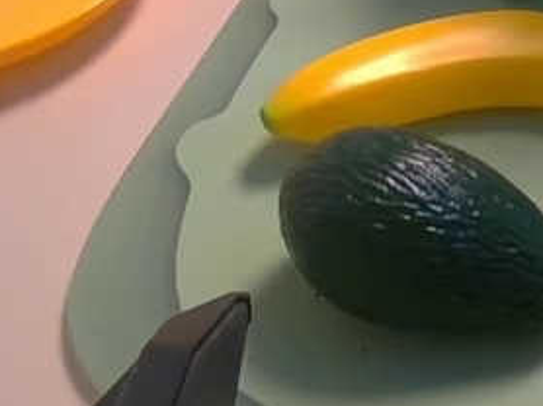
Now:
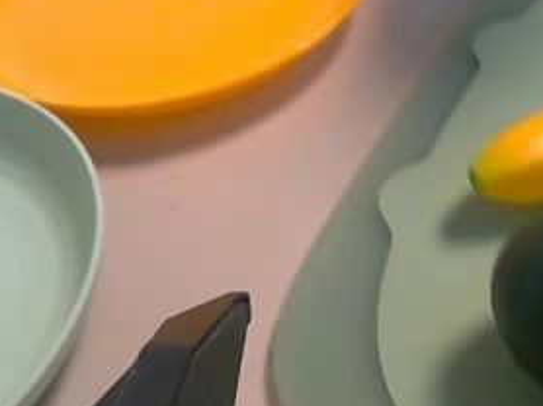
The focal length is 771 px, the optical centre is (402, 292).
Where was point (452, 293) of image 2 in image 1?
[252, 234]
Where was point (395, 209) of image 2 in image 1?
[192, 159]
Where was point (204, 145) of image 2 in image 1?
out of view
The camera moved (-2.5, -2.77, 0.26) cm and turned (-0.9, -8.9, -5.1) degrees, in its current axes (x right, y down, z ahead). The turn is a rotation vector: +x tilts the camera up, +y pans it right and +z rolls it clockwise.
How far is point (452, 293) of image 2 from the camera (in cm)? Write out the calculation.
In image 1: (252, 234)
Lens distortion: small
With the camera's turn undone = (252, 234) rotated by (0.9, 8.9, 5.1) degrees = (379, 215)
Disparity in y = 215 - 293 = -78 px
Pixels from centre = 215 - 292 = -77 px
Depth = (focal length × move down - pixels from centre × move ahead) / disparity = (771 × (-2.77) - (-77) × 0.26) / (-78) = (-2135.67 - (-20.02)) / (-78) = -2115.65 / (-78) = 27.1 cm
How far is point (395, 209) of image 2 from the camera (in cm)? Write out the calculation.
In image 1: (192, 159)
Lens distortion: small
With the camera's turn undone = (192, 159) rotated by (0.9, 8.9, 5.1) degrees = (329, 138)
Disparity in y = 138 - 209 = -71 px
Pixels from centre = 138 - 292 = -154 px
Depth = (focal length × move down - pixels from centre × move ahead) / disparity = (771 × (-2.77) - (-154) × 0.26) / (-71) = (-2135.67 - (-40.04)) / (-71) = -2095.63 / (-71) = 29.5 cm
